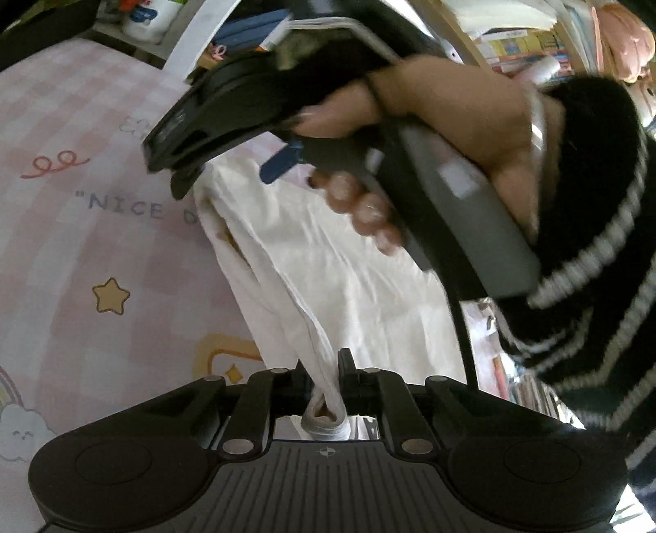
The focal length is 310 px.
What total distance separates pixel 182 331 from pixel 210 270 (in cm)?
5.7

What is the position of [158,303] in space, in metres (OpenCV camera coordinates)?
(-0.108, 0.013, 0.173)

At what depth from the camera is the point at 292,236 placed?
0.311 meters

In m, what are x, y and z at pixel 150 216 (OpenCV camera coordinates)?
(-0.134, -0.050, 0.199)

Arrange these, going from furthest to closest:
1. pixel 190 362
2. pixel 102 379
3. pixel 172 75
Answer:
pixel 172 75 → pixel 190 362 → pixel 102 379

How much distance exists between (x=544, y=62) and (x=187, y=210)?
2.179ft

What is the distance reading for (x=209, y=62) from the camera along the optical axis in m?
0.326

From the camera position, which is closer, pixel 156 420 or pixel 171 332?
pixel 156 420

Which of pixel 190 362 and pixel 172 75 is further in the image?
pixel 172 75

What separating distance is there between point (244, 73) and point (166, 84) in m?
0.322

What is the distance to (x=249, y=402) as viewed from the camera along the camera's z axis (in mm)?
80

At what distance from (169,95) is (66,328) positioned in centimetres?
30.9

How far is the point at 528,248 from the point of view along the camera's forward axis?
8.2 cm

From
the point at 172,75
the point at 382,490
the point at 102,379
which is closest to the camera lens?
the point at 382,490

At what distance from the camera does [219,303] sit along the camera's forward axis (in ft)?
0.681

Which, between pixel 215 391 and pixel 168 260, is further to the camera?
pixel 168 260

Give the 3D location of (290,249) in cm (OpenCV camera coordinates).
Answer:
(-3.7, -3.3, 29.7)

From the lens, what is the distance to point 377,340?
319 mm

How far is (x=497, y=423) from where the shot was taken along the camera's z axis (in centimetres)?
6.3

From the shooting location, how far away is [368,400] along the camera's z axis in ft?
0.314

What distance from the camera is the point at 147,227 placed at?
0.632ft

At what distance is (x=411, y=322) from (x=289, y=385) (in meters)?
0.309

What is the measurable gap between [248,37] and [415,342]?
50.8 cm
